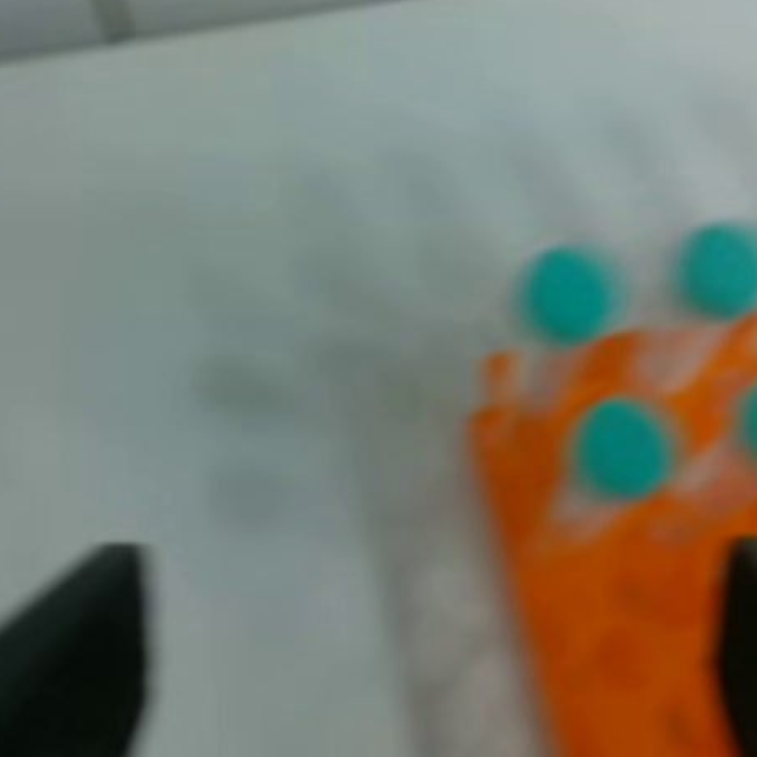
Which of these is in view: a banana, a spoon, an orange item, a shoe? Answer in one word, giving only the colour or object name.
Orange
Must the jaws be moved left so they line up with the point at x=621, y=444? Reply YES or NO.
NO
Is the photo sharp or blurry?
The photo is blurry.
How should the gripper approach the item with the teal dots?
Slowly, with the jaws open.
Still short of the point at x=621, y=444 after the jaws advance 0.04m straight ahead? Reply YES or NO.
YES
